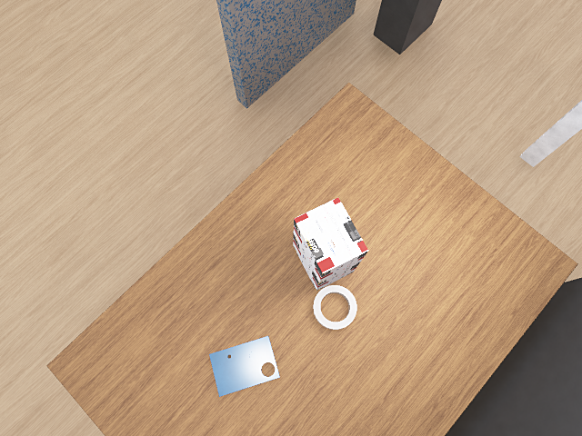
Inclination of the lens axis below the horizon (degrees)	72
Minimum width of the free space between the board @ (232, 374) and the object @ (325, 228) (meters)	0.169
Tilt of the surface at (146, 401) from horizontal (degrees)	0
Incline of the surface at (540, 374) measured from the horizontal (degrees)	90
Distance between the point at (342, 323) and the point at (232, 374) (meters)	0.301
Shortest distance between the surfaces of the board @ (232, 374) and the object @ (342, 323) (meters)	0.129
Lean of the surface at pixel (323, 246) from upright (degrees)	90
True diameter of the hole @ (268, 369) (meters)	0.035
